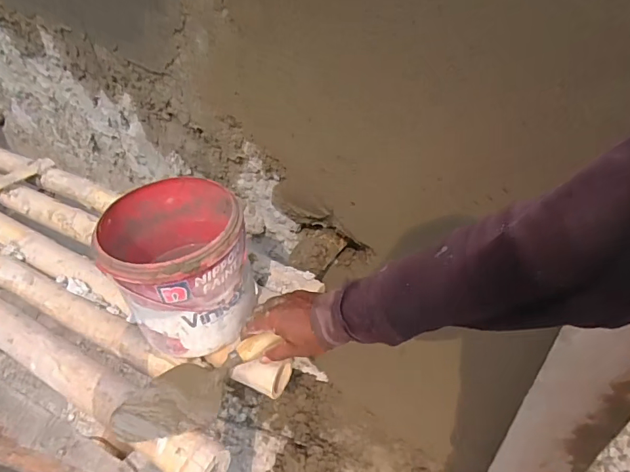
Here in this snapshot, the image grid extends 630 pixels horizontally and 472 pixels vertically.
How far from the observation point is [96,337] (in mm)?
669

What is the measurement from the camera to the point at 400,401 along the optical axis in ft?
4.052

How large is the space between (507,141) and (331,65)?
0.250m

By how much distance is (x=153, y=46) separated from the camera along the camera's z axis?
0.791m

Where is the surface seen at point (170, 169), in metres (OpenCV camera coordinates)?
(-0.340, -0.157, 1.045)

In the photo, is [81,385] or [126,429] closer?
[126,429]

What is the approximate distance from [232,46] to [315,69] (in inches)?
6.89

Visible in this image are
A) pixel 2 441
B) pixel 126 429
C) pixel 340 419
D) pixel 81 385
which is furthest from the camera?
pixel 340 419

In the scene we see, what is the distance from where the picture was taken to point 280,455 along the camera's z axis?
120.4 cm

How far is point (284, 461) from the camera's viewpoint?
1.192m

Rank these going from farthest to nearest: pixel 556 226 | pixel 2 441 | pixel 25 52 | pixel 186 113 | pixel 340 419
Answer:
pixel 340 419, pixel 25 52, pixel 186 113, pixel 2 441, pixel 556 226

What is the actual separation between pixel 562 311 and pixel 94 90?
1040mm

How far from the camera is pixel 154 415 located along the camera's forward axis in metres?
0.548

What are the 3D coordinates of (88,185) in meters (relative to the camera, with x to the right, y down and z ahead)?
(-0.475, -0.106, 0.930)

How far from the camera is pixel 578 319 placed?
338 millimetres

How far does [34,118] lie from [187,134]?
2.069 feet

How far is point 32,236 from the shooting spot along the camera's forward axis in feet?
2.694

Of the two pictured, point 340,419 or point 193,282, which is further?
point 340,419

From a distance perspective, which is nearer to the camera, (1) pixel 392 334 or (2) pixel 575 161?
(1) pixel 392 334

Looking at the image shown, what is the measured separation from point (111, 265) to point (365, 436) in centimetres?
96.4

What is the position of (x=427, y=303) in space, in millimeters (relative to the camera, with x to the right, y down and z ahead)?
(115, 69, 451)

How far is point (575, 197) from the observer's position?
0.309m

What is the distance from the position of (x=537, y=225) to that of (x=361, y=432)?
1059 millimetres
